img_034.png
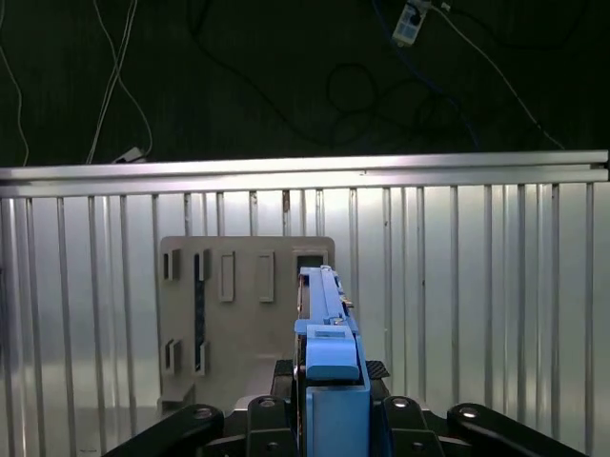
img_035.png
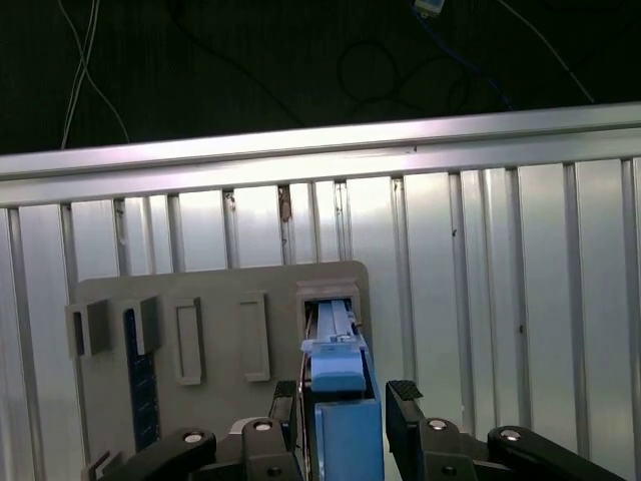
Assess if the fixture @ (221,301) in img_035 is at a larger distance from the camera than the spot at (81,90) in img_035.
no
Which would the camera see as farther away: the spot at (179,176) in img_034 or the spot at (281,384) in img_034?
spot at (179,176) in img_034
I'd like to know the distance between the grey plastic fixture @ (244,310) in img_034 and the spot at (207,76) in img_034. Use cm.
107.7
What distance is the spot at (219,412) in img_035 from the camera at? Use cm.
28.0
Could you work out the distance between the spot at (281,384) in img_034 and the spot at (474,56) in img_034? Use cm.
141.8
